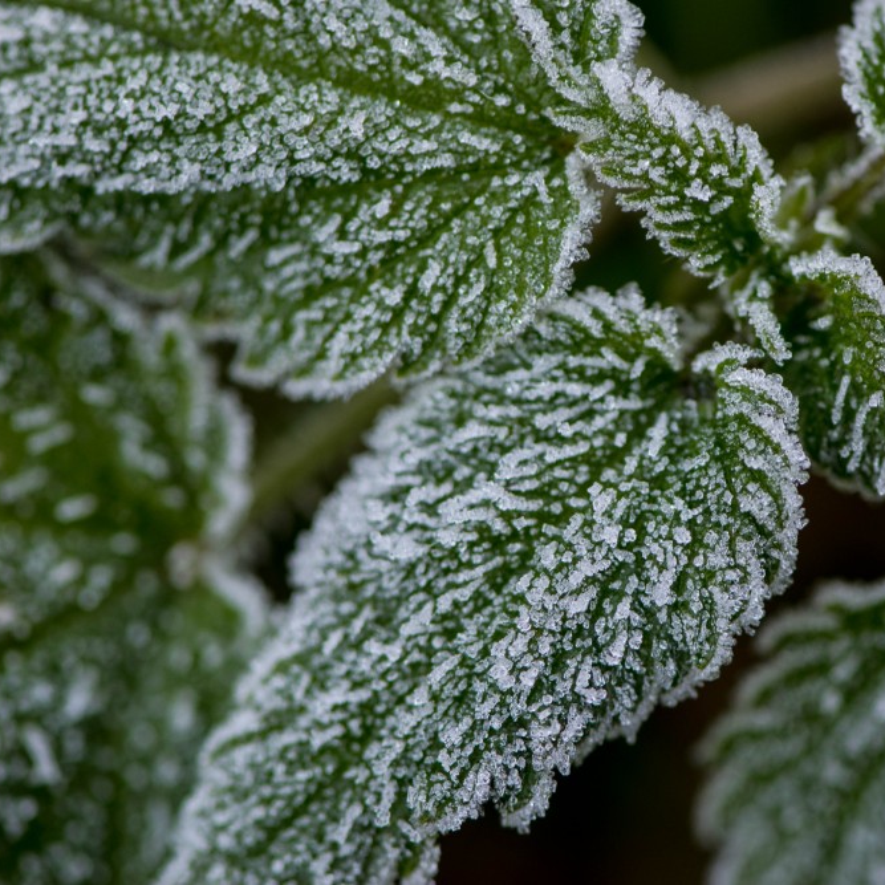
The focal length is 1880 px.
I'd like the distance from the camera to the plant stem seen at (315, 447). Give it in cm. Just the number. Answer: 11.4
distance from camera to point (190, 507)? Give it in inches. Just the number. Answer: 4.3
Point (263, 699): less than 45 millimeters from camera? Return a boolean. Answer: false
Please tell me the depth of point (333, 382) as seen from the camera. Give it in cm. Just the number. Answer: 8.8
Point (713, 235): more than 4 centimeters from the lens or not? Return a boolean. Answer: true
